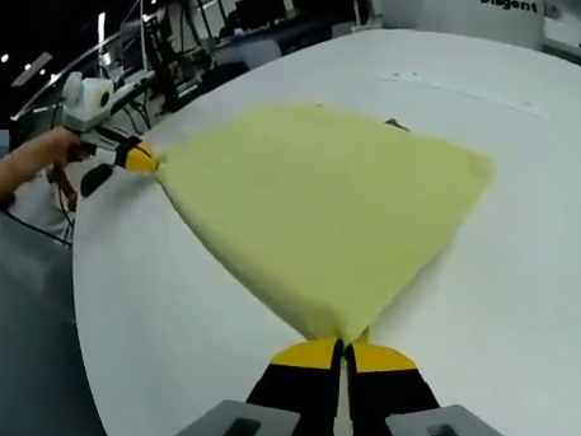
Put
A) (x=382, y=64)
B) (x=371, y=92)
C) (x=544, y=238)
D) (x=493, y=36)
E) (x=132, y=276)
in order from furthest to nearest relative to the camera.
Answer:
(x=493, y=36) > (x=382, y=64) > (x=371, y=92) > (x=132, y=276) > (x=544, y=238)

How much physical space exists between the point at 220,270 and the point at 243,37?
2727 millimetres

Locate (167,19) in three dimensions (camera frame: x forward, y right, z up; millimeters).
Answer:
(2051, -1427, 2045)

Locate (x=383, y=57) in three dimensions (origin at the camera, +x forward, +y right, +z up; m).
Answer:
(0.505, 0.195, 0.367)

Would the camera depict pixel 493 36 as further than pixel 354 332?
Yes

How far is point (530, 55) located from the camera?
1.362ft

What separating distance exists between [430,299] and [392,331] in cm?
3.0

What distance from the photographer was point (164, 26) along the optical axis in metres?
2.121

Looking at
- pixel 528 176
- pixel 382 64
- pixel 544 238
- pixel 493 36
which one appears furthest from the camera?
pixel 493 36

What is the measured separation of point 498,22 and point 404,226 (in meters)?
2.574

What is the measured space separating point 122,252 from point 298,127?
0.844 ft

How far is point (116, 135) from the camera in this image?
0.326 metres

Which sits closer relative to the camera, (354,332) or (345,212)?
(354,332)

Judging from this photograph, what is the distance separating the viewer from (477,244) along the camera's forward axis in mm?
147

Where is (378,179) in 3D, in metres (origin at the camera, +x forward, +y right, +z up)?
(0.211, 0.072, 0.032)

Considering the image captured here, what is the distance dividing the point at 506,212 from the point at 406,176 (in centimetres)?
8.9

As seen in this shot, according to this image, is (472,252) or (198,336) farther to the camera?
(198,336)

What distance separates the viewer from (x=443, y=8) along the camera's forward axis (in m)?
1.586

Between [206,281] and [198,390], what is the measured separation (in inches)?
3.32

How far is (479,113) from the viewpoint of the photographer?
25.3cm

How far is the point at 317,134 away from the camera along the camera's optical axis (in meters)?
0.294

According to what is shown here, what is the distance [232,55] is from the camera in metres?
2.283

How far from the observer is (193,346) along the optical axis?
162 millimetres
